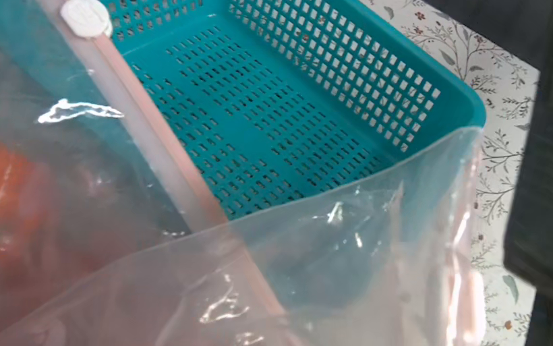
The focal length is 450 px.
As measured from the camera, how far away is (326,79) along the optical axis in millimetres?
481

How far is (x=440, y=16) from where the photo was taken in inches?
25.09

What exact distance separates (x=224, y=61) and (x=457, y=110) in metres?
0.25

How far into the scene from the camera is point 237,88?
1.598 ft

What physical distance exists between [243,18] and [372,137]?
0.621 feet

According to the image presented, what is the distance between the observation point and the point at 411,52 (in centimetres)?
40.8

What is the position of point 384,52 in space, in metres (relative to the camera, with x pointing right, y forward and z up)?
(0.106, 0.426, 0.110)

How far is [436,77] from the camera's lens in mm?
401

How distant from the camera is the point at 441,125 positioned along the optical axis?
0.41m

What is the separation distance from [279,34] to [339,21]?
0.08 metres

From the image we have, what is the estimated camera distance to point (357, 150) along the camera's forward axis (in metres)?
0.46

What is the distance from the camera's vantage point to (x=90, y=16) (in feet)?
0.68

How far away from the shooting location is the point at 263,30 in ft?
1.68

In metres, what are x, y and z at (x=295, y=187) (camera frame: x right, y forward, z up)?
(0.021, 0.429, -0.012)

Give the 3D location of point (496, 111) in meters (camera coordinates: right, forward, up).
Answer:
(0.286, 0.540, 0.075)
